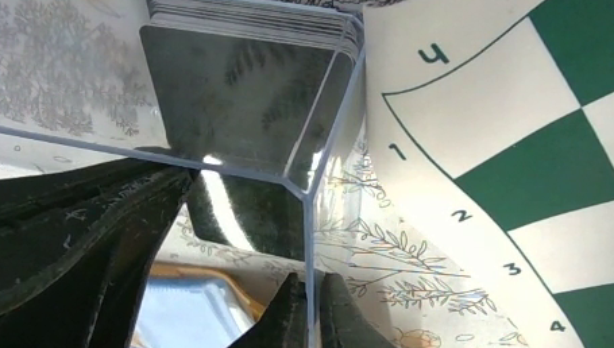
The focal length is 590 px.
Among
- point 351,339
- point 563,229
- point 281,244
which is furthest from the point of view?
point 281,244

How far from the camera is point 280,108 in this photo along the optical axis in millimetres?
149

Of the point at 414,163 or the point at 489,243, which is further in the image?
the point at 489,243

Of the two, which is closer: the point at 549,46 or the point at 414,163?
the point at 549,46

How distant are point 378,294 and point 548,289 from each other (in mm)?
66

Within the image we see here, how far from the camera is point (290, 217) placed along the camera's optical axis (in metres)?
0.192

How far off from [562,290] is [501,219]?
4.1 cm

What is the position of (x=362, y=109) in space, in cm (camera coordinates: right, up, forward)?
(1.5, 1.7, 15.8)

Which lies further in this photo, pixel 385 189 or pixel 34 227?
pixel 385 189

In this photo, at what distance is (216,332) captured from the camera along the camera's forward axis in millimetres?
281

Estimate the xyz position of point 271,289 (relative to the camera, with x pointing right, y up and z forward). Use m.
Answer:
(-0.015, -0.050, 0.251)

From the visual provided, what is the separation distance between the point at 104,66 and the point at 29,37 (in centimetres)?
2.6

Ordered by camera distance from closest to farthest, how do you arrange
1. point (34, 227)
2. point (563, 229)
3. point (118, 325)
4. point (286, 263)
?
point (34, 227)
point (118, 325)
point (563, 229)
point (286, 263)

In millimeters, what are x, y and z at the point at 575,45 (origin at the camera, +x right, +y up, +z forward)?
(61, 29, 133)

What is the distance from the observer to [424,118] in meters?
0.149

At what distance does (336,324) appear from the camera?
104 millimetres

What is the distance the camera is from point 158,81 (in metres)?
0.176

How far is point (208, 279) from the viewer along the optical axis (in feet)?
0.833

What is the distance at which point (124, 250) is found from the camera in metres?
0.151

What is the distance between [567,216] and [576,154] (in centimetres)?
2.5

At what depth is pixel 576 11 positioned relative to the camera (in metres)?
0.126

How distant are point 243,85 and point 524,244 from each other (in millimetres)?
104

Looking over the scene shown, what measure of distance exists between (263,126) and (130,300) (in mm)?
62
